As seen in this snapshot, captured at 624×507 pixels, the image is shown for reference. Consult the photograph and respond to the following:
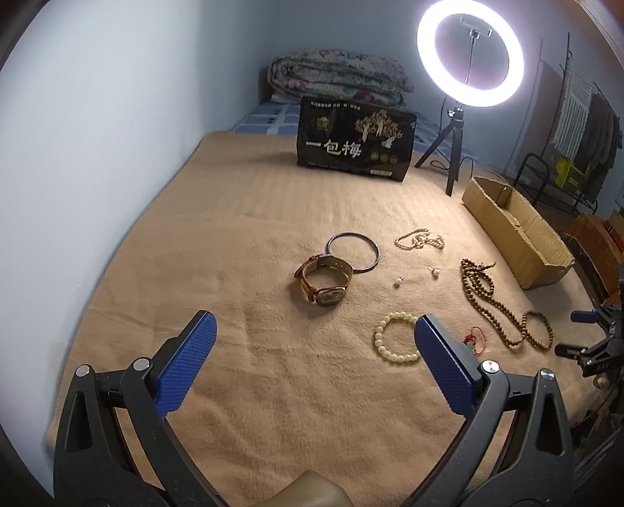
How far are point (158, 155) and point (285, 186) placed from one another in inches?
10.10

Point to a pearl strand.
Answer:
(419,239)

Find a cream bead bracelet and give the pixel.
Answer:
(394, 337)

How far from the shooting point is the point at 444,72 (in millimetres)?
344

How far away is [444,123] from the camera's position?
4.928 ft

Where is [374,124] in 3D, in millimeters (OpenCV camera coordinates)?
(120, -238, 417)

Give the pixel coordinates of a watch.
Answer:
(323,282)

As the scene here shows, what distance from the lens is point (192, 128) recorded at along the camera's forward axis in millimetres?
471

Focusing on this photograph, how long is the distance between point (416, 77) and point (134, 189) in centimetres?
179.1

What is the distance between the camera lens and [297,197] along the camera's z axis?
38.9 cm

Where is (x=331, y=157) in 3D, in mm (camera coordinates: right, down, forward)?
(38, -179, 460)

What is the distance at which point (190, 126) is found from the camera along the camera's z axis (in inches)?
18.15

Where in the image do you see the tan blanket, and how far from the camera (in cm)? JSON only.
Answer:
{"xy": [242, 218], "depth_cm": 33.8}

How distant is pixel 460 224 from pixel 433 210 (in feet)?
0.193

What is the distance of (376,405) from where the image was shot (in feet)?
0.573

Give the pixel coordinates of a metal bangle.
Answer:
[353,252]

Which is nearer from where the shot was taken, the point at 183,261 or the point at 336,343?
the point at 336,343

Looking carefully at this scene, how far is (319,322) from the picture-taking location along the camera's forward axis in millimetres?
234

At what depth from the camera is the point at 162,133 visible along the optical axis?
13.99 inches

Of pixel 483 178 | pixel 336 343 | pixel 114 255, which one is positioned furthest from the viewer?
pixel 483 178

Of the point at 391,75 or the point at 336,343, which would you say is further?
the point at 391,75

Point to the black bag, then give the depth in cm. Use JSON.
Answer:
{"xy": [355, 142], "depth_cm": 44.3}

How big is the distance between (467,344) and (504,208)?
1.439ft
